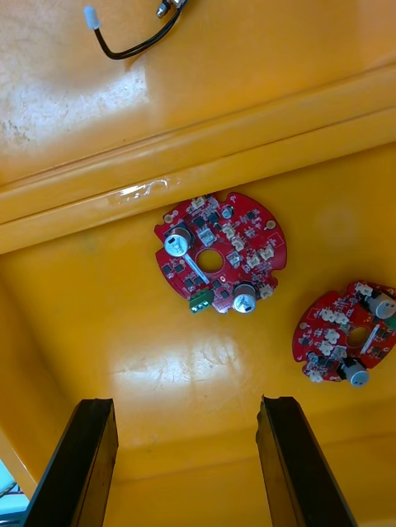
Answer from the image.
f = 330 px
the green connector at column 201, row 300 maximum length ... 0.020 meters.
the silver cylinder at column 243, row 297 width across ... 0.014 meters.
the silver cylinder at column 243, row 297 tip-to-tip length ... 0.020 meters.
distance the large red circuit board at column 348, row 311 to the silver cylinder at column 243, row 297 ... 0.084 meters.
